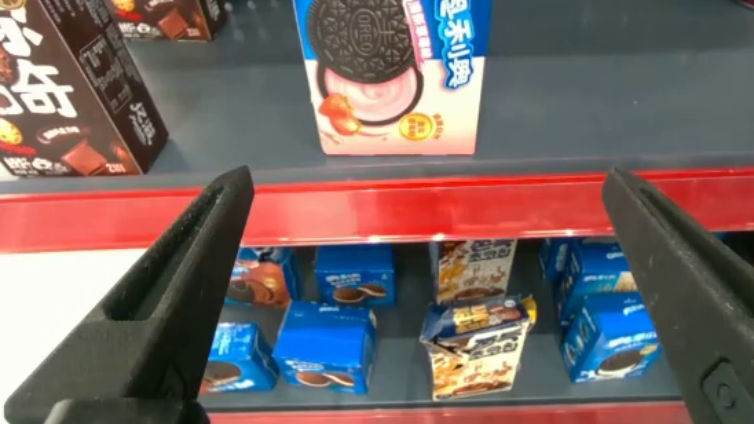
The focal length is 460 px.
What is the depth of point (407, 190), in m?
0.261
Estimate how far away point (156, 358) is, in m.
0.076
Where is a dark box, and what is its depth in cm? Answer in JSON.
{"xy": [47, 72], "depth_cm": 22.2}
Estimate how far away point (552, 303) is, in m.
0.629
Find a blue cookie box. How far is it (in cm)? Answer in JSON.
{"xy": [392, 50], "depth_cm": 22.8}
